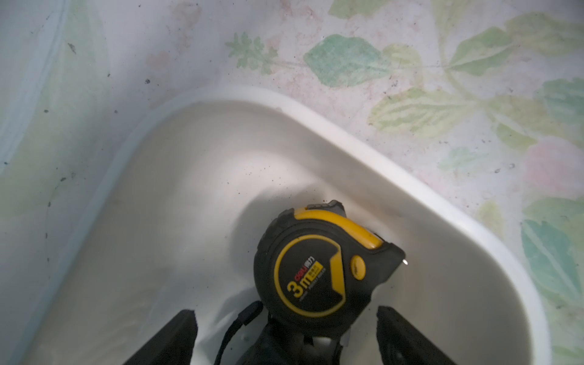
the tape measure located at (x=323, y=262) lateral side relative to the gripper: right
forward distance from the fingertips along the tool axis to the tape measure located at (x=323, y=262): 0.8 cm
